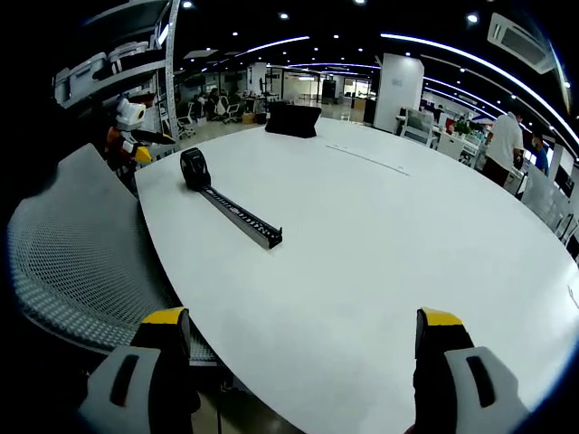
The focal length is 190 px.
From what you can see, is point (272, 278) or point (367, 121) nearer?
point (272, 278)

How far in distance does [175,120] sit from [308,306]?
127.3cm

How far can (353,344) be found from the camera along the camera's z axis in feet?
0.53

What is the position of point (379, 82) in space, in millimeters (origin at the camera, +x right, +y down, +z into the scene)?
(2226, -3710, 3761)

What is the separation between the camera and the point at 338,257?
0.26 metres

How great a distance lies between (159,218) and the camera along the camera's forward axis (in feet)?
1.01

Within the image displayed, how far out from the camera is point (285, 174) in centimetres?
44.2

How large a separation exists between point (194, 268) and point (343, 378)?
0.22 metres

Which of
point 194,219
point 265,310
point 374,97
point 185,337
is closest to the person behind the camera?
point 185,337

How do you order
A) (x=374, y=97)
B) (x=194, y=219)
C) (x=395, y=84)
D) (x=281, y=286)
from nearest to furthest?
1. (x=281, y=286)
2. (x=194, y=219)
3. (x=395, y=84)
4. (x=374, y=97)

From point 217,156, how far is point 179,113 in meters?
4.55

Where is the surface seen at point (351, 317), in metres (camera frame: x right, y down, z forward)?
(0.061, 0.105, 0.186)

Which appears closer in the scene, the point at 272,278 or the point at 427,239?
the point at 272,278

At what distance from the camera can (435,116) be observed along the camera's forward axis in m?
3.40

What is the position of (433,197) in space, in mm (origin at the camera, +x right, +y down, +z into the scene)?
(359, -63, 404)

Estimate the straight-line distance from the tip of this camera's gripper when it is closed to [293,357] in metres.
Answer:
0.07

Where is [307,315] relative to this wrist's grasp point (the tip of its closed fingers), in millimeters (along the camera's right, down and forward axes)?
(8, 39, 64)

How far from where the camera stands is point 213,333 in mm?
164

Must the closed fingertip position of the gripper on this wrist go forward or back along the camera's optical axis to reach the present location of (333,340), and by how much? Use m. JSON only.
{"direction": "forward", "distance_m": 0.041}

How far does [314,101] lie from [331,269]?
6.22 meters

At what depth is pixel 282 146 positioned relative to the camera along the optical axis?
61.2 cm

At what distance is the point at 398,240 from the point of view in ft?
0.93

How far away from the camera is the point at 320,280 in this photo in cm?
22.5

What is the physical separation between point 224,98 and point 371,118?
406.3cm

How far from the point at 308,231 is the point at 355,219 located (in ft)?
0.30

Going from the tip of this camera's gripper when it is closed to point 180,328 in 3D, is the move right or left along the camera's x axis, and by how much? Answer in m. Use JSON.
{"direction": "left", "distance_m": 0.063}
